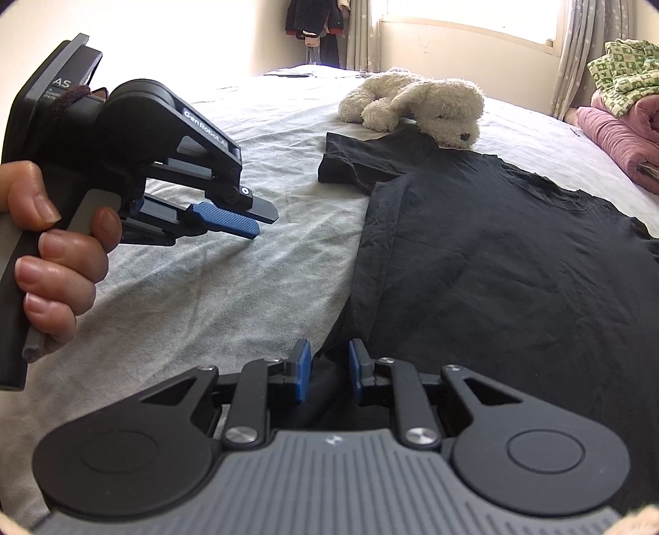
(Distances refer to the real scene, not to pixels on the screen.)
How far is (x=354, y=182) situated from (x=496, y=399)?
0.275 meters

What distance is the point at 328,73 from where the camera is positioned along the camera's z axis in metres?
1.248

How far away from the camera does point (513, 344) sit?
6.36 inches

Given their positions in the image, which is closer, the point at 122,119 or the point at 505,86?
the point at 122,119

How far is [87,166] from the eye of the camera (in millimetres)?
104

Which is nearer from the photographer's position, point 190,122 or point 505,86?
point 190,122

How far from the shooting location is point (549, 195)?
1.066 ft

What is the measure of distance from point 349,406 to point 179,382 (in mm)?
79

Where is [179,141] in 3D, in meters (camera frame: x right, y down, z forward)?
(-0.073, -0.063, 0.124)

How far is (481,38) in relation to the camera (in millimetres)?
1596

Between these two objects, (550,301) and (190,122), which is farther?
(550,301)

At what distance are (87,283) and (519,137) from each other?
789mm

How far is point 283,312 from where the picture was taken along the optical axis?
7.19 inches

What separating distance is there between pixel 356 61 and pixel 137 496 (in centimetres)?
268.9

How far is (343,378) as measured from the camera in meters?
0.136

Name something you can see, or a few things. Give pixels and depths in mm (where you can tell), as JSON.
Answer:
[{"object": "black T-shirt", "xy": [494, 246], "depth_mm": 236}, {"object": "white plush dog", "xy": [424, 103], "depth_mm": 419}, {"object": "white bed sheet", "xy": [205, 280], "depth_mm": 201}, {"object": "rolled pink quilt", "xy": [609, 136]}, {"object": "green-checked cloth", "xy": [621, 69]}]

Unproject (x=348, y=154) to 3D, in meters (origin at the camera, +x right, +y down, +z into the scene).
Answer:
(0.022, -0.154, 0.377)

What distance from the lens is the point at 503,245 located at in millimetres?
237
